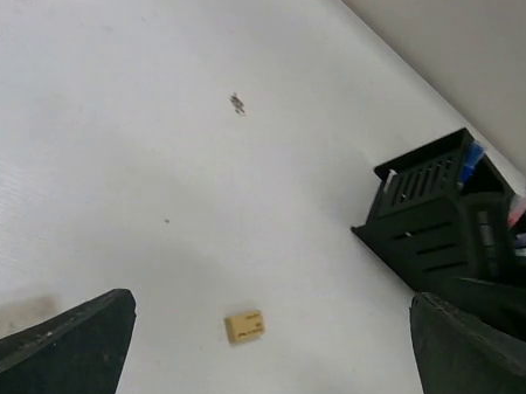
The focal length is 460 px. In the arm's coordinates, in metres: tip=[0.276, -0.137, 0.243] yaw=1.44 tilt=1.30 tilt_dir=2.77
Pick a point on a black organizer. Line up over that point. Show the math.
Black organizer: at (422, 208)
Spot straight below the gripper: (59, 352)
Gap right in the image ≈ 0.285 m
Gap up in the image ≈ 0.151 m
Image right, in the arm's axes = (cos(yaw), sin(yaw)) = (cos(1.44), sin(1.44)) = (0.130, 0.991)
Image up, in the arm's axes = (-sin(yaw), cos(yaw)) = (-0.991, 0.130)
Move = gap right * image right + gap up * image up = 0.285 * (0.130, 0.991) + 0.151 * (-0.991, 0.130) = (-0.113, 0.302) m
New position = tip + move = (0.276, -0.137) + (-0.113, 0.302) = (0.163, 0.165) m
Distance to move = sqrt((-0.113)^2 + 0.302^2) = 0.322 m
Lined up to begin with (within 0.02 m)? 0.322 >= 0.02, so no
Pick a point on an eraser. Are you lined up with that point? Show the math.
Eraser: at (246, 327)
Spot straight below the gripper: (59, 352)
Gap right in the image ≈ 0.143 m
Gap up in the image ≈ 0.030 m
Image right, in the arm's axes = (cos(yaw), sin(yaw)) = (cos(1.44), sin(1.44)) = (0.130, 0.991)
Image up, in the arm's axes = (-sin(yaw), cos(yaw)) = (-0.991, 0.130)
Move = gap right * image right + gap up * image up = 0.143 * (0.130, 0.991) + 0.030 * (-0.991, 0.130) = (-0.011, 0.146) m
New position = tip + move = (0.276, -0.137) + (-0.011, 0.146) = (0.265, 0.009) m
Distance to move = sqrt((-0.011)^2 + 0.146^2) = 0.146 m
Lined up (within 0.02 m)? 0.146 >= 0.02, so no
